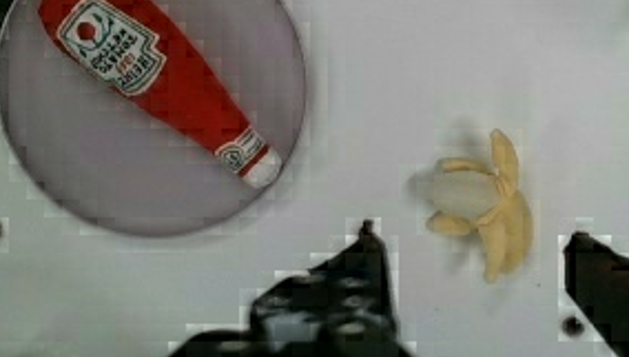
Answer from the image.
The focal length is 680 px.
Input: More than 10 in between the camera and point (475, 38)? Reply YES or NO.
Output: YES
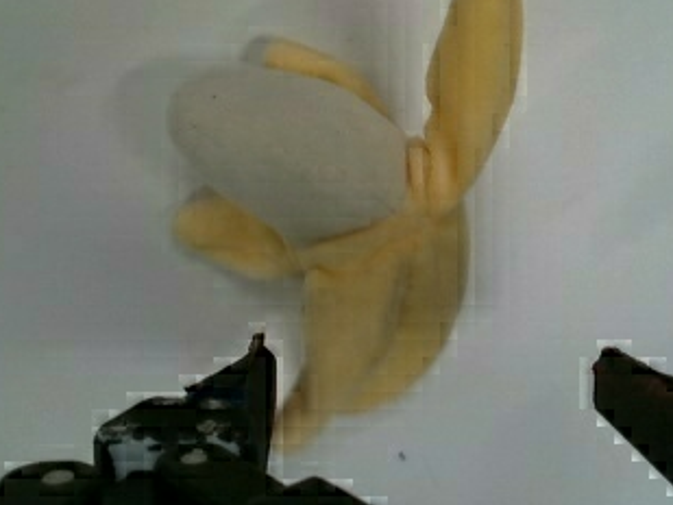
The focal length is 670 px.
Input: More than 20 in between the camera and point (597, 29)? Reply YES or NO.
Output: NO
